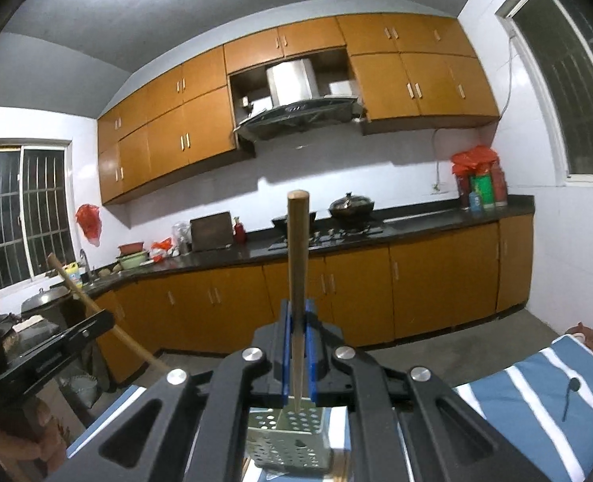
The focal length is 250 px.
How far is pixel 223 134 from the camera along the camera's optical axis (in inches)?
61.91

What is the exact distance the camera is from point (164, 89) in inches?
62.08

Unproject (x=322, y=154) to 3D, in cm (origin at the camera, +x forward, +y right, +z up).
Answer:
(184.9, 20.9, 68.9)

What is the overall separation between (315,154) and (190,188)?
1179 millimetres

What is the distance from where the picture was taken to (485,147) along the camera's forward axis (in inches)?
58.41

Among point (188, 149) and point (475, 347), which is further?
point (188, 149)

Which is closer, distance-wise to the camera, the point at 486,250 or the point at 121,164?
the point at 486,250

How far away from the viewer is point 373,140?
1764mm

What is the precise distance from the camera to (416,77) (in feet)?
4.19

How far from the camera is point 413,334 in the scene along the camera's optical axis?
1398mm

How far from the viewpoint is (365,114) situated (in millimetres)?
1457

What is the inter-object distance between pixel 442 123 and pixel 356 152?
754 mm

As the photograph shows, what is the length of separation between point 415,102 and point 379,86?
0.888 feet

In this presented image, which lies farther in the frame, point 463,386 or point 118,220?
point 118,220

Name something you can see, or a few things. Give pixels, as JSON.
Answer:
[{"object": "small dark spoon", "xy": [570, 393]}]

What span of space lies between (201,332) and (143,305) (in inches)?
23.15

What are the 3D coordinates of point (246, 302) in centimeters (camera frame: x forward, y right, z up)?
(153.0, -32.4, -39.9)

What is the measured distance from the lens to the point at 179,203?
6.997ft
